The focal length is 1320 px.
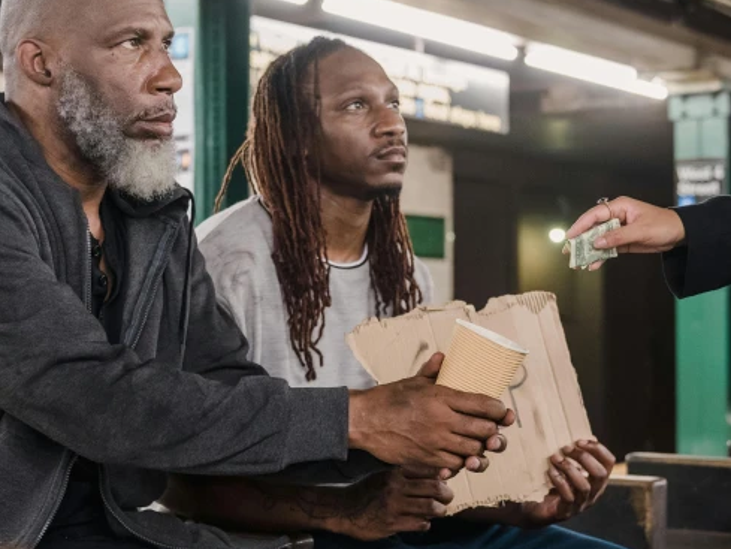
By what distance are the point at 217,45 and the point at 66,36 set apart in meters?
3.61

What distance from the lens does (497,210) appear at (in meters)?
12.4

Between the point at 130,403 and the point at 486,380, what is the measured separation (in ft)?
1.71

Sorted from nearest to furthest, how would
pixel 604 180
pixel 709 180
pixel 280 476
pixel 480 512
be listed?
pixel 280 476 → pixel 480 512 → pixel 709 180 → pixel 604 180

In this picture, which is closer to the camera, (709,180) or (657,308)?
(709,180)

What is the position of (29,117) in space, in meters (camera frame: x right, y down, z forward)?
(-0.56, -0.26, 2.24)

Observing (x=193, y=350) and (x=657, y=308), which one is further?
(x=657, y=308)

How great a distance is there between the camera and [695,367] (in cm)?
1059

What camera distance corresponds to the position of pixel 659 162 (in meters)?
14.8

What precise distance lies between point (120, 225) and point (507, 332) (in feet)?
2.51

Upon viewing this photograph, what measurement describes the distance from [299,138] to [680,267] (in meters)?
1.26

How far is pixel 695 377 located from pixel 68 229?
908cm

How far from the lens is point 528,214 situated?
1318cm

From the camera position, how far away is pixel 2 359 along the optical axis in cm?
186

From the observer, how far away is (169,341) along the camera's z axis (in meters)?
2.30

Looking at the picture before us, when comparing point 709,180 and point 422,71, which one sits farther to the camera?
point 709,180

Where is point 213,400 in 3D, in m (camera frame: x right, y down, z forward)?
(-0.22, 0.18, 1.93)

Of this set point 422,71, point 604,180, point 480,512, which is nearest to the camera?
point 480,512

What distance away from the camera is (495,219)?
1230 cm

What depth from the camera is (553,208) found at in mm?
13626

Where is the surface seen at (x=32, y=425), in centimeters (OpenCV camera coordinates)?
(-48, 22, 190)

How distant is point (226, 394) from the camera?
6.38 feet

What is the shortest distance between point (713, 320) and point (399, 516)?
27.9 feet
